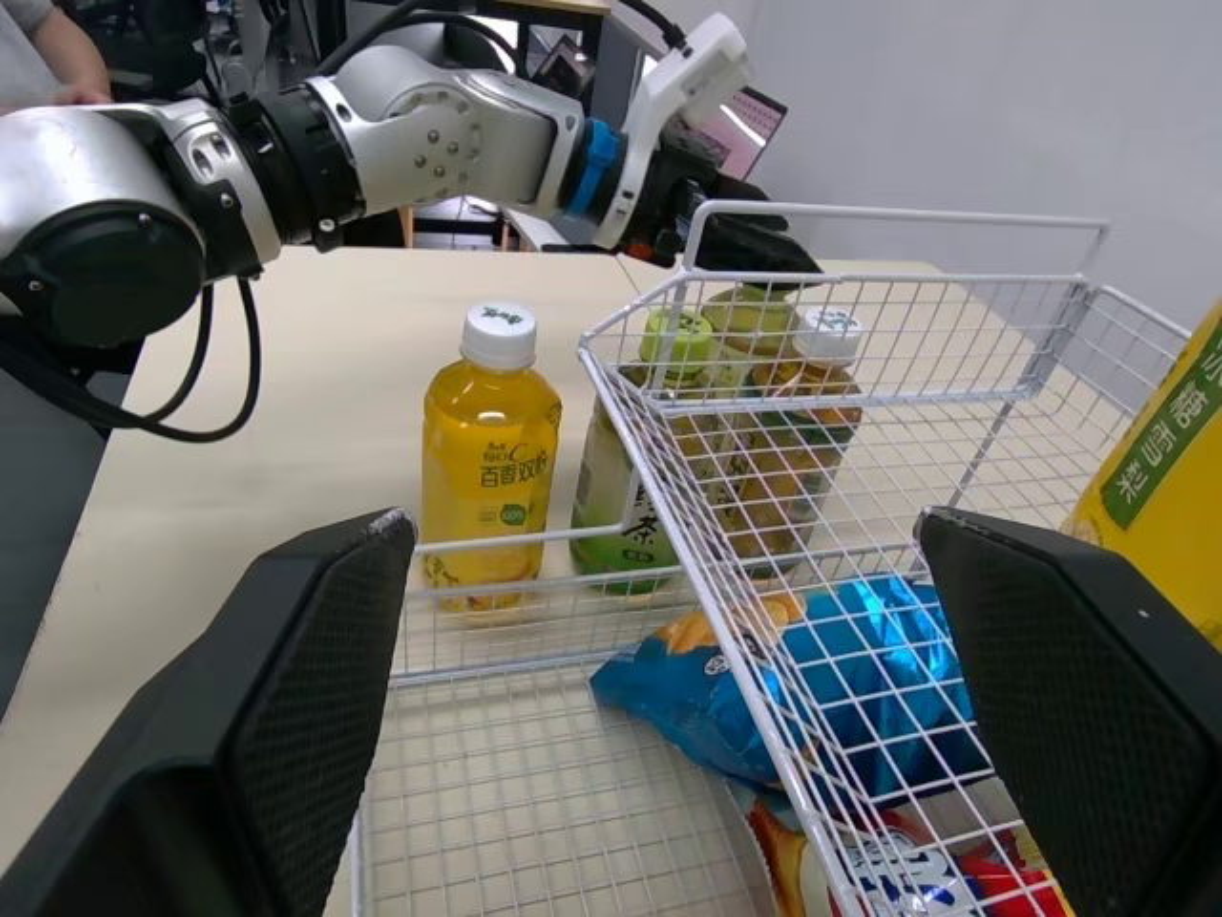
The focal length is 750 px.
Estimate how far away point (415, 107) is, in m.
0.300
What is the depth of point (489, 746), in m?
0.313
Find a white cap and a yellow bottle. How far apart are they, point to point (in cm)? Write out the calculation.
White cap: pixel (499, 333), depth: about 28.5 cm
Yellow bottle: pixel (489, 409), depth: about 30.1 cm
Gap in the image plane: about 2.9 cm
Depth gap = 30.1 - 28.5 = 1.6 cm
Straight-line distance = sqrt(gap in the image plane^2 + depth gap^2) = sqrt(2.9^2 + 1.6^2) = 3.3 cm
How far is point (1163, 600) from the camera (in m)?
0.068
